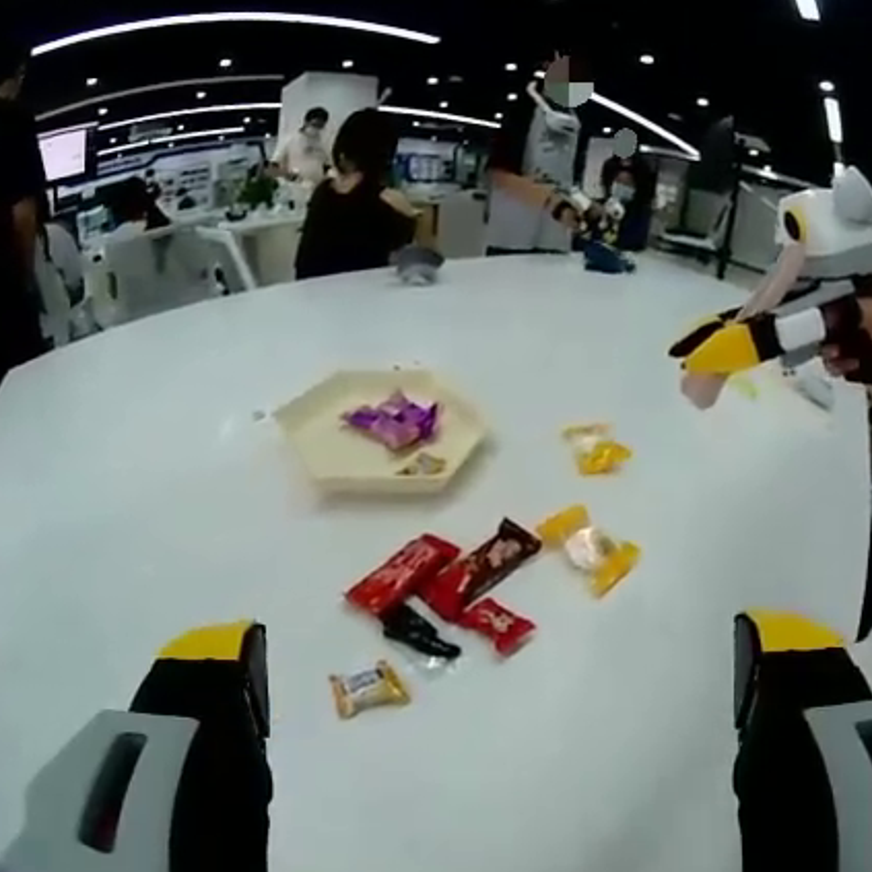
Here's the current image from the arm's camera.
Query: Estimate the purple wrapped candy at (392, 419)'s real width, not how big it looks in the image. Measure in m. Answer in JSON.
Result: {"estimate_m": 0.078}
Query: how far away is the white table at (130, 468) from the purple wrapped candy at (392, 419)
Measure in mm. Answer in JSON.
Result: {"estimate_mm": 293}
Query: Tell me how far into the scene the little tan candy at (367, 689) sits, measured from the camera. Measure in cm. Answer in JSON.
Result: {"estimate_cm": 20.4}
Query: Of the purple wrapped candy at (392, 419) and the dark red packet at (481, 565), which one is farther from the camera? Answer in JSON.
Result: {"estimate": "purple wrapped candy"}
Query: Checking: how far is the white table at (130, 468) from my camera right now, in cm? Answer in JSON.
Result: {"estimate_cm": 33.4}
